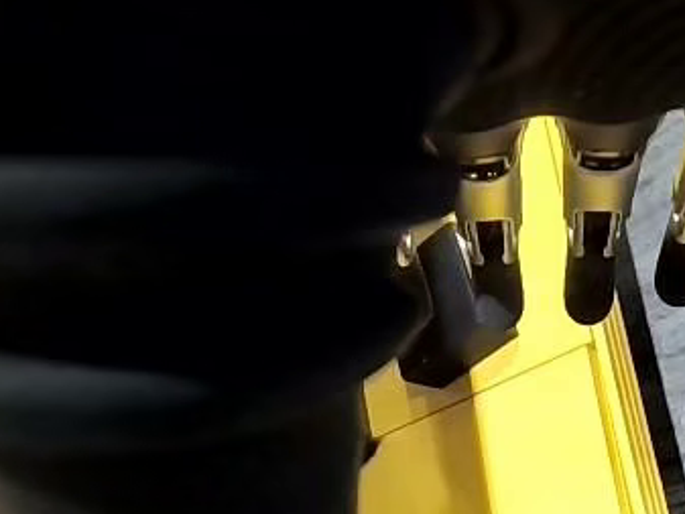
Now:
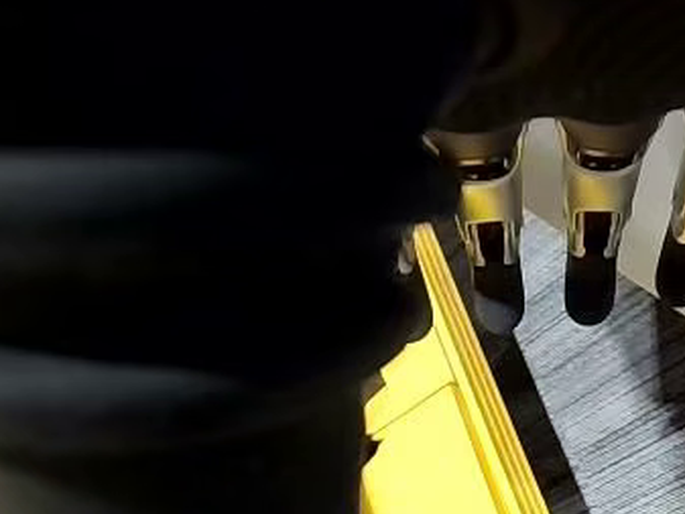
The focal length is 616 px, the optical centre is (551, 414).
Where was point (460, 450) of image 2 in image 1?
[587, 413]
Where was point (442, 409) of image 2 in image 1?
[574, 369]
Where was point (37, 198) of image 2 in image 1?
on the gripper
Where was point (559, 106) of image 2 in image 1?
on the gripper
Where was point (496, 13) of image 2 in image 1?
on the gripper
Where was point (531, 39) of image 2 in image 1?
on the gripper
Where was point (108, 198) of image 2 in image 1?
on the gripper
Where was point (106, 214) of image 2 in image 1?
on the gripper
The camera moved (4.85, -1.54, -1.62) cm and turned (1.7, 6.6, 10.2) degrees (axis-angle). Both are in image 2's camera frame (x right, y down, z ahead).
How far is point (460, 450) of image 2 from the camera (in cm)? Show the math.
Match in image 1: (587, 413)
Lens distortion: small
With the camera's turn undone = (587, 413) rotated by (-1.7, -6.6, -10.2) degrees = (517, 431)
Disparity in x = 517 - 460 = 57 px
Pixels from centre = 517 - 551 = -34 px
Depth = (focal length * move right - pixels from centre * move ahead) / disparity = (616 * 4.85 - (-34) * (-1.62)) / 57 = (2987.6 - 55.08) / 57 = 2932.52 / 57 = 51.4 cm
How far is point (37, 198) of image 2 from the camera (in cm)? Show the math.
Match in image 1: it moves with the camera, so can't triangulate
Depth ≈ 4.1 cm
